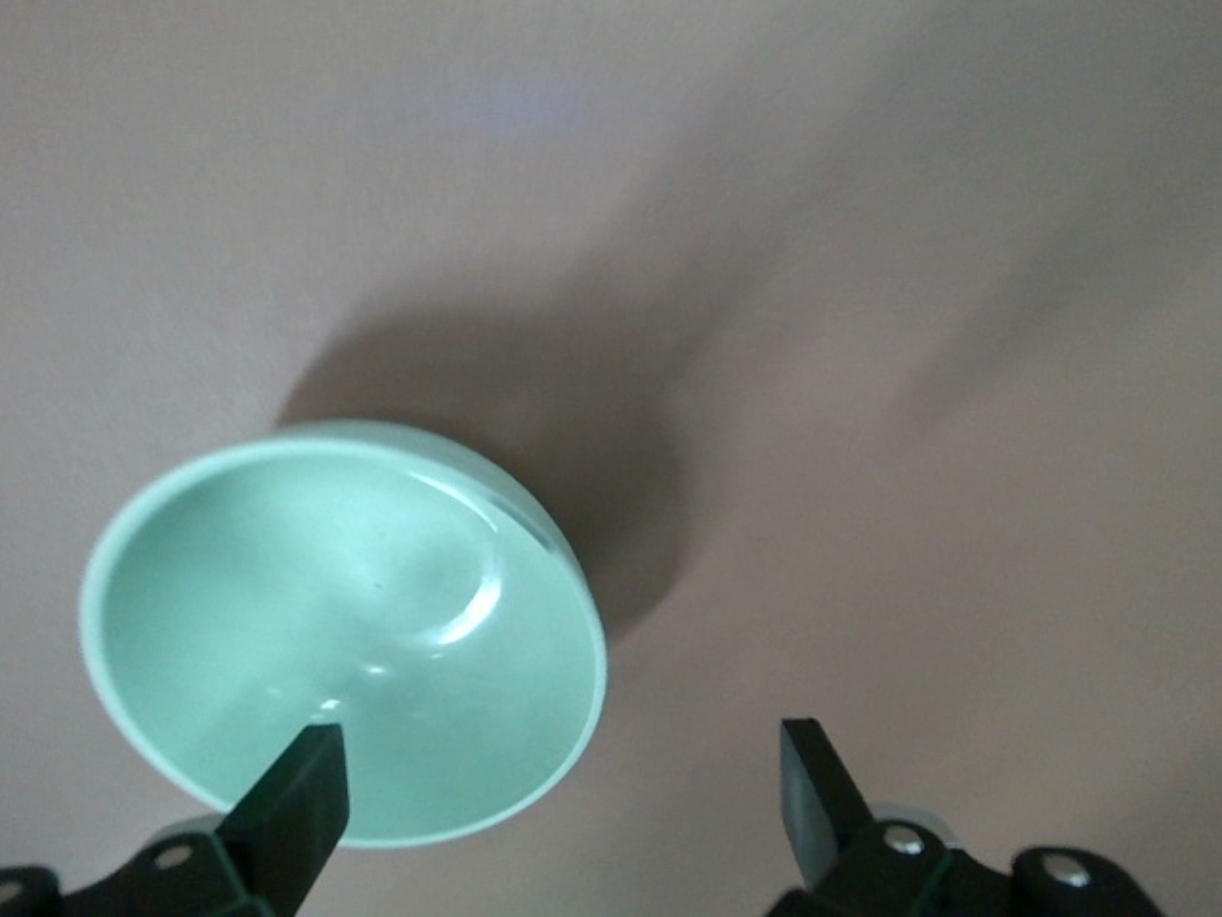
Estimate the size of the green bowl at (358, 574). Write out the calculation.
Real size: about 12.3 cm
Opposite edges: (113, 717), (576, 567)
Size in pixels = sqrt((576 - 113)^2 + (717 - 567)^2) = 487 px
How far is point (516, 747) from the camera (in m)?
0.22
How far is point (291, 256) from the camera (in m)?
0.20
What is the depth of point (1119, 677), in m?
0.27
